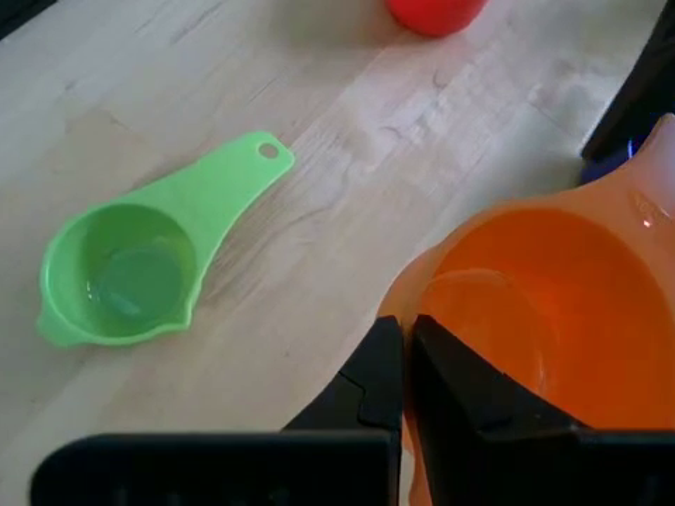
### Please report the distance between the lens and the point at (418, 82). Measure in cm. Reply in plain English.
The estimated depth of the point at (418, 82) from the camera is 29.1 centimetres.

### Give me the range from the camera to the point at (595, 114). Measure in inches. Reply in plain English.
Measured from the camera, the point at (595, 114) is 12.0 inches away.

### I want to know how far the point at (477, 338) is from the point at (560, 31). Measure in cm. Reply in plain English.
The real-world distance between the point at (477, 338) and the point at (560, 31) is approximately 28.9 centimetres.

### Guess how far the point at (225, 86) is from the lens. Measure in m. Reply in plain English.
In this image, the depth of the point at (225, 86) is roughly 0.270 metres.

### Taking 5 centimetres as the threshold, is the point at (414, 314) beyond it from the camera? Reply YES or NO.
YES

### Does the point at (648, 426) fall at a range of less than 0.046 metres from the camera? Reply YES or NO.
NO

